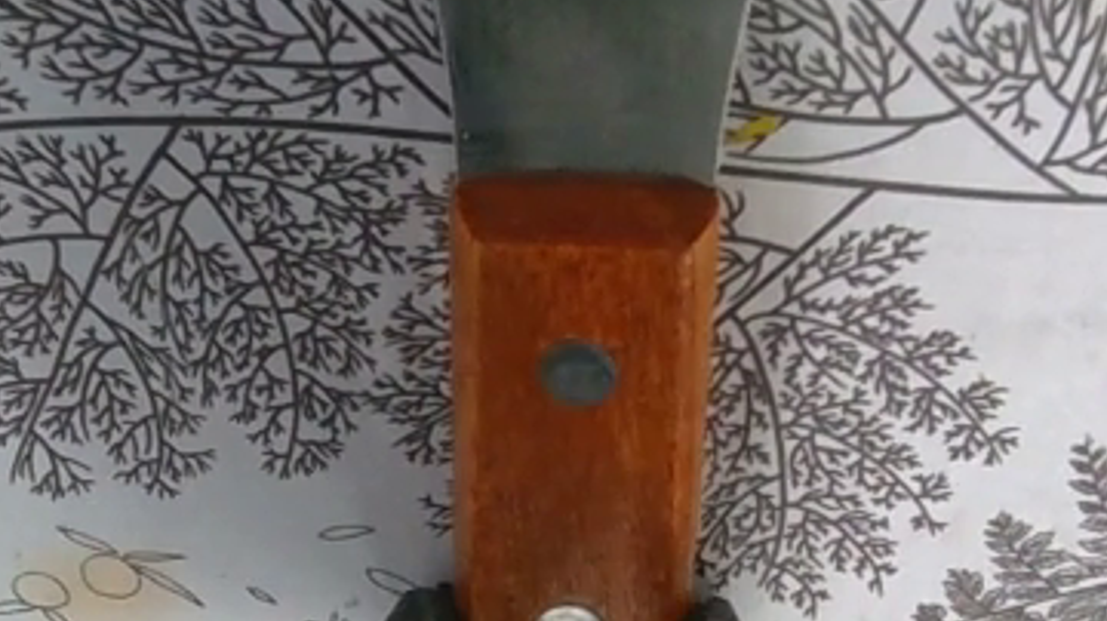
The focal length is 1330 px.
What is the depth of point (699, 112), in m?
0.112
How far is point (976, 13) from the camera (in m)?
0.108
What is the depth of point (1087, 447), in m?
0.134
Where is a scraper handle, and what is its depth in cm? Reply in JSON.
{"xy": [582, 250], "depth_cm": 11.3}
